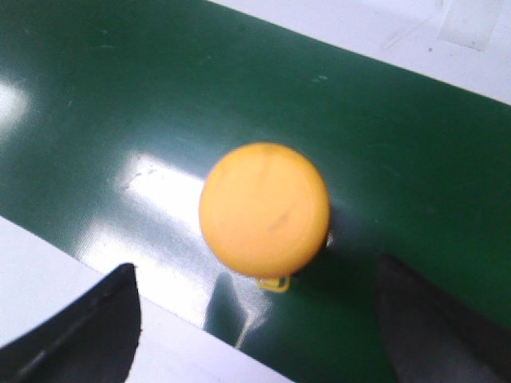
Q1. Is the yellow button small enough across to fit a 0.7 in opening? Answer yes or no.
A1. No.

